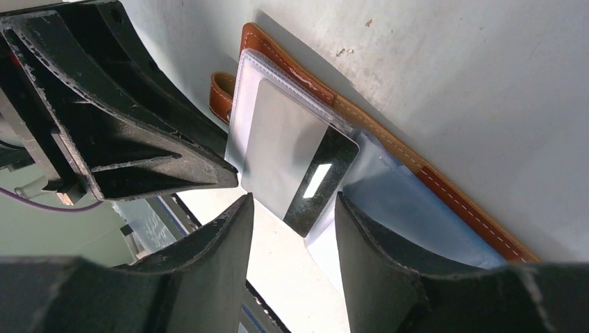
Find the depth of the point at (331, 91). Roughly is fine. Answer in a sentence. -> Its depth is about 13 centimeters.
Is the point at (181, 85) in front of the light blue credit card at (417, 208), as seen from the camera? -> No.
How far is the silvery credit card at (299, 163) from me, looking through this camera? Roughly is fine. Answer in a sentence. -> Its depth is about 15 centimeters.
